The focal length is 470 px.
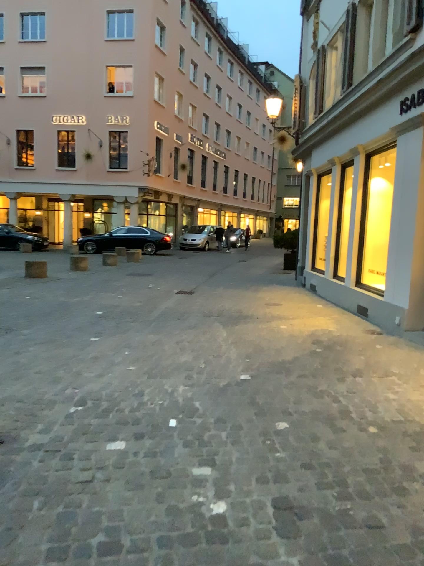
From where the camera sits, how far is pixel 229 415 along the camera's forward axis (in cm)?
324

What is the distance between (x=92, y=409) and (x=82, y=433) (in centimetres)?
40

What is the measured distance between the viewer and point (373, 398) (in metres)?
3.62

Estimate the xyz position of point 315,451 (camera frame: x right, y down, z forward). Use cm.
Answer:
(61, 102, 273)

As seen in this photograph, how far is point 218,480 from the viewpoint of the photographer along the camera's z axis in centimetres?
240

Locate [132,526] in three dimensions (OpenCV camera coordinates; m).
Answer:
(-0.34, 1.07, 2.01)

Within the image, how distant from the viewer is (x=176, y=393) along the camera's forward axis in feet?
12.0

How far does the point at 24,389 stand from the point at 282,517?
237 cm

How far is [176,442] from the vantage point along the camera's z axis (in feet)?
9.23

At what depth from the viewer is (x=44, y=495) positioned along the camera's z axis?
87.4 inches

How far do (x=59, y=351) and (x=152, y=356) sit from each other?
3.08 feet

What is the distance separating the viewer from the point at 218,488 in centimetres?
232

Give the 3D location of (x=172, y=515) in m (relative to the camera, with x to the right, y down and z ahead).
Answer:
(-0.17, 1.07, 2.10)

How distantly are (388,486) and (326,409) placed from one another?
1.03 metres

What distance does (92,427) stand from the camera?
3.00 metres

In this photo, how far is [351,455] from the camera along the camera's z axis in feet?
8.79
